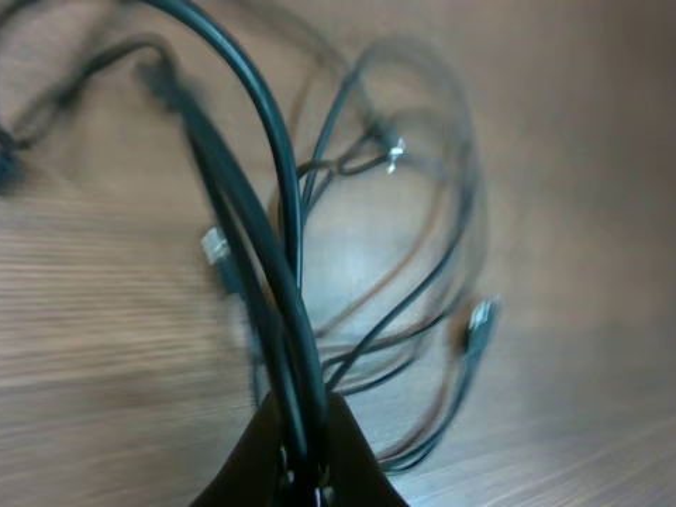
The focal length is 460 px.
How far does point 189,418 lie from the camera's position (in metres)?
0.188

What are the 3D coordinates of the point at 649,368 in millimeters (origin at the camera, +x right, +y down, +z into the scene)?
(331, 122, 504)

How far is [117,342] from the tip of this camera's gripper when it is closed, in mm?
108

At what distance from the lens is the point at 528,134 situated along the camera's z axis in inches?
13.89

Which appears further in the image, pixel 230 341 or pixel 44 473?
pixel 230 341

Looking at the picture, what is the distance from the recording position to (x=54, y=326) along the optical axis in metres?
0.157

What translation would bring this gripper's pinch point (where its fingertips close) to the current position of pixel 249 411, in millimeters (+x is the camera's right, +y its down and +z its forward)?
(-33, 38, 111)

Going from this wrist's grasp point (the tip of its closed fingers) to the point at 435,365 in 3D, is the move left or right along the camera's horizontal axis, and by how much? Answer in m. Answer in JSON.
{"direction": "right", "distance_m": 0.067}

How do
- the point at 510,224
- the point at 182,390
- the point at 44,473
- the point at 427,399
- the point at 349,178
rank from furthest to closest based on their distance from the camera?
the point at 510,224, the point at 427,399, the point at 349,178, the point at 182,390, the point at 44,473

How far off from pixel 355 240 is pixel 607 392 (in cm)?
33.8

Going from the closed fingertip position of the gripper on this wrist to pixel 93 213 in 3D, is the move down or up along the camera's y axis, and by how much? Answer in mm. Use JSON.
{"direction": "up", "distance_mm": 49}

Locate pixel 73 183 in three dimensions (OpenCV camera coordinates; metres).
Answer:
(-0.097, -0.026, 0.161)

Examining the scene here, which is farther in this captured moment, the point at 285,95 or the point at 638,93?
the point at 638,93

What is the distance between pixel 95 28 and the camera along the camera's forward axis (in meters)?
0.165

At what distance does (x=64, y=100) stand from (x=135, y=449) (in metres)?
0.136

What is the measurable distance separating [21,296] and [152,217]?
0.054 metres

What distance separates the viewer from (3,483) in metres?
0.147

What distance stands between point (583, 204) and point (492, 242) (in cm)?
14.0

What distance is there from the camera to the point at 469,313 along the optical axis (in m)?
0.308

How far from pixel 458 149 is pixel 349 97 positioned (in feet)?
0.304

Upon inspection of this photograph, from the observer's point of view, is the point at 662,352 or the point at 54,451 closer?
the point at 54,451

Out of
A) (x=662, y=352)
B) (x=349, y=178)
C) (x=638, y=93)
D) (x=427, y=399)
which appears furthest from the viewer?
(x=662, y=352)

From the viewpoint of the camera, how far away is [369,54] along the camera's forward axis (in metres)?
0.251

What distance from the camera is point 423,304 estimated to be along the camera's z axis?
0.915 ft

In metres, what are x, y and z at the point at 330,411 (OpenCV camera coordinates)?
(-0.001, 0.028, 0.081)

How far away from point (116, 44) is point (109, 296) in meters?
0.097

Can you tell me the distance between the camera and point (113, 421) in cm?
16.9
